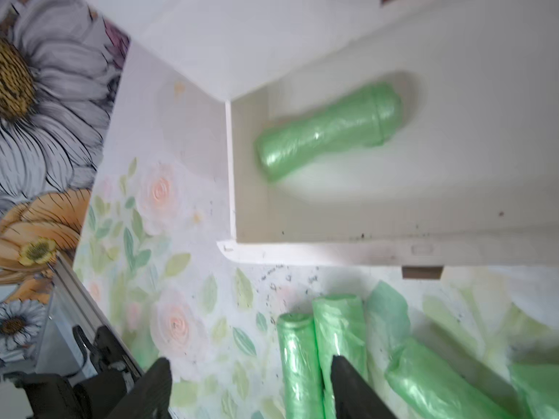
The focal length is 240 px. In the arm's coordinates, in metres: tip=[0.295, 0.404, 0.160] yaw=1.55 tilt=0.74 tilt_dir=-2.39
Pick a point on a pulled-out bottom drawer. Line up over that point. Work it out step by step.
Pulled-out bottom drawer: pixel (322, 251)
Where the gripper would land: (330, 301)
Gap right in the image ≈ 0.007 m, after correcting for the viewing angle (in raw pixels, the point is left of the landing spot)
Gap up in the image ≈ 0.039 m
Image right, in the arm's axes = (cos(yaw), sin(yaw)) = (cos(1.55), sin(1.55)) = (0.021, 1.000)
Image up, in the arm's axes = (-sin(yaw), cos(yaw)) = (-1.000, 0.021)
Move = gap right × image right + gap up × image up = 0.007 × (0.021, 1.000) + 0.039 × (-1.000, 0.021) = (-0.039, 0.008) m
New position = tip + move = (0.295, 0.404) + (-0.039, 0.008) = (0.256, 0.412) m
Length of the move = √((-0.039)² + 0.008²) = 0.040 m
Lined up to begin with (within 0.02 m)? 0.040 ≥ 0.02, so no
